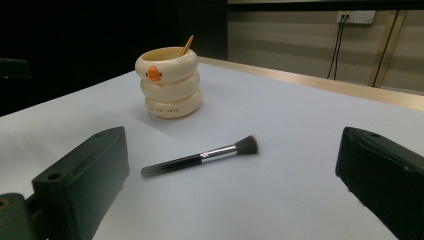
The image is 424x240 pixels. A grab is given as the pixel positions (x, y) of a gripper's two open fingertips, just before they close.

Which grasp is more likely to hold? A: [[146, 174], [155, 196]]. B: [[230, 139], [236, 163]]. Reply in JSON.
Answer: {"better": "B", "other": "finger_hits_object"}

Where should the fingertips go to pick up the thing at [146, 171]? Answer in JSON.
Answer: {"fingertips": [[204, 149], [218, 166]]}

